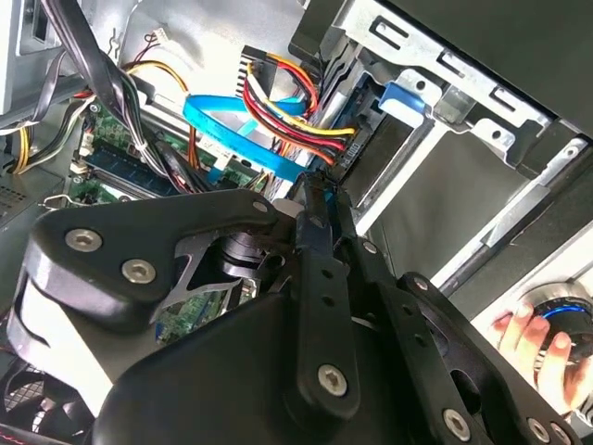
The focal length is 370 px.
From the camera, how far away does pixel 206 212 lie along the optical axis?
96 millimetres

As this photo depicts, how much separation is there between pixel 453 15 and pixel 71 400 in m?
0.397

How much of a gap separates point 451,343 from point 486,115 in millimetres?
84

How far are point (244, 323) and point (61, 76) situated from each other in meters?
0.245

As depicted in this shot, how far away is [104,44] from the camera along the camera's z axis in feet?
0.735

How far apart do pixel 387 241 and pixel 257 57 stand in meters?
0.174

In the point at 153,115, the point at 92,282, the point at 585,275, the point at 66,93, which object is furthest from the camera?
the point at 585,275

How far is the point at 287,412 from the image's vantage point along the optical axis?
0.202 feet

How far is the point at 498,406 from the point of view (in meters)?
0.084

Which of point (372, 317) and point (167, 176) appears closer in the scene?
point (372, 317)

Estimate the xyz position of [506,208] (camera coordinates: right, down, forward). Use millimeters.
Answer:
(84, -5, 145)

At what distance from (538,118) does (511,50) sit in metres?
0.028

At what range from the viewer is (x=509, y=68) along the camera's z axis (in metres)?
0.112

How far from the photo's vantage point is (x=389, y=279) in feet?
0.375

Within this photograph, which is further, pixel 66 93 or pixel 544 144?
pixel 66 93

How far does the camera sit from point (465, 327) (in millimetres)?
107

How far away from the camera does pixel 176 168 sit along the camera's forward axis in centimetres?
25.0

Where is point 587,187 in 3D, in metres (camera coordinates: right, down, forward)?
(0.106, -0.012, 0.131)

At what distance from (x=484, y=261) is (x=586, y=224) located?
0.039 m

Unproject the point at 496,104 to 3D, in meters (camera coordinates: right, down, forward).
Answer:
(0.068, -0.039, 0.123)

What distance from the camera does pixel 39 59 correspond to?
20.5 cm

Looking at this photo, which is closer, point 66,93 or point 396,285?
point 396,285

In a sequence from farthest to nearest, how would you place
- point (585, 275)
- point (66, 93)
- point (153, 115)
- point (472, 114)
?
point (585, 275) → point (153, 115) → point (66, 93) → point (472, 114)
